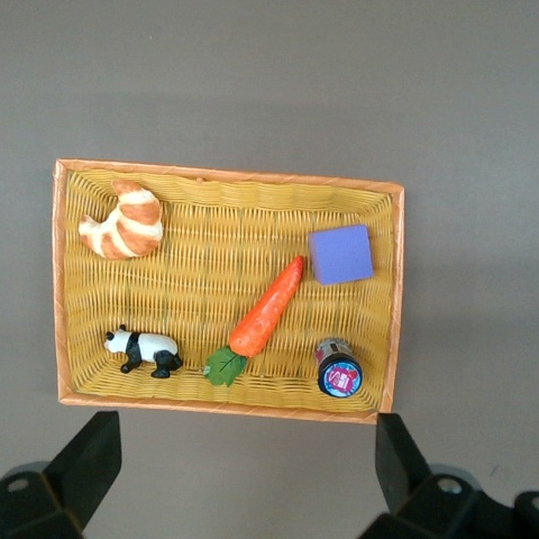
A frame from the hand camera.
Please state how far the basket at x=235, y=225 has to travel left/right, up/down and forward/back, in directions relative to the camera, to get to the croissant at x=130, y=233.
116mm left, 14mm down, 49mm back
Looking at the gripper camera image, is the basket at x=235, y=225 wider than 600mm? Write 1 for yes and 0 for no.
0
